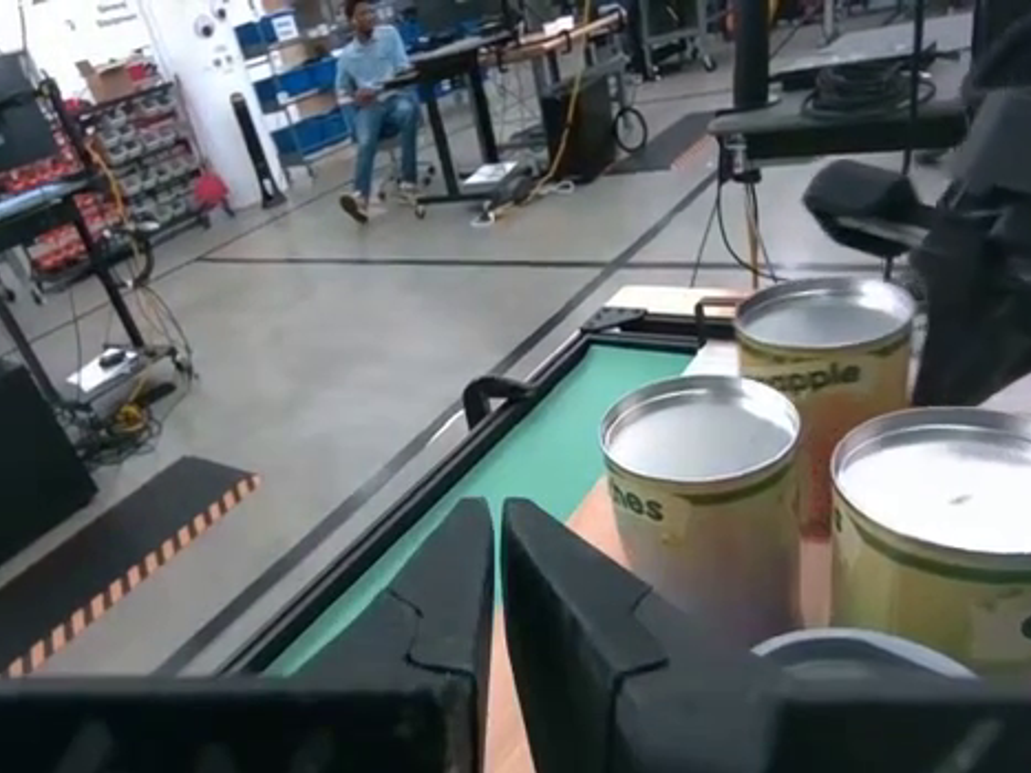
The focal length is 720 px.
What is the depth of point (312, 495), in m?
2.37
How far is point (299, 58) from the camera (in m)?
6.12
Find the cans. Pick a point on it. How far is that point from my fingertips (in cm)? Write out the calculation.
Where the fingertips would meet: at (496, 529), depth ≈ 11.0 cm
Cans: at (703, 478), depth ≈ 22.8 cm
Forward = object depth − fingertip depth = 22.8 − 11.0 = 11.8 cm
Right of the fingertips ≈ 7.7 cm
Down from the fingertips ≈ 0.4 cm
Total distance = √(forward² + right² + down²) = √(11.8² + 7.7² + 0.4²) = 14.1 cm
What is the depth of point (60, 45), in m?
5.14
